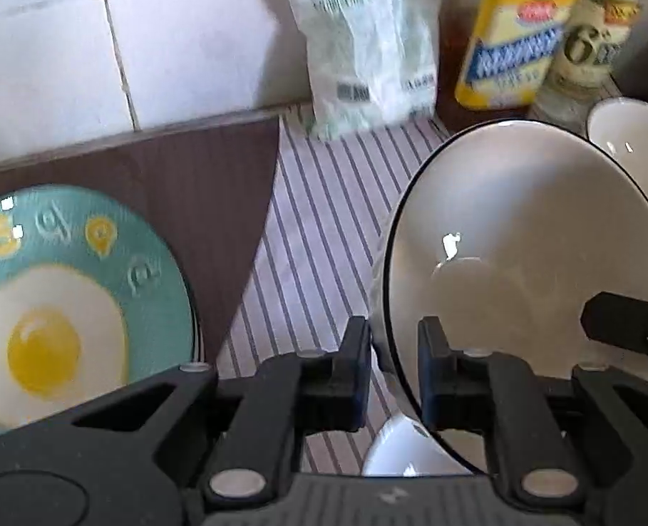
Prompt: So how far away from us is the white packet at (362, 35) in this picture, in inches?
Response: 12.7 inches.

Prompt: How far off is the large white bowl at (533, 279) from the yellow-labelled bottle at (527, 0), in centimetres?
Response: 20.5 centimetres.

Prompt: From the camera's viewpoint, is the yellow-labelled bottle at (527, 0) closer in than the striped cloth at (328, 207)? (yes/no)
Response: Yes.

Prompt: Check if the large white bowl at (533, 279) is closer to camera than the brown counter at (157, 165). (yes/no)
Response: Yes.

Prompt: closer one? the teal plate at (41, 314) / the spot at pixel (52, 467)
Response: The spot at pixel (52, 467).

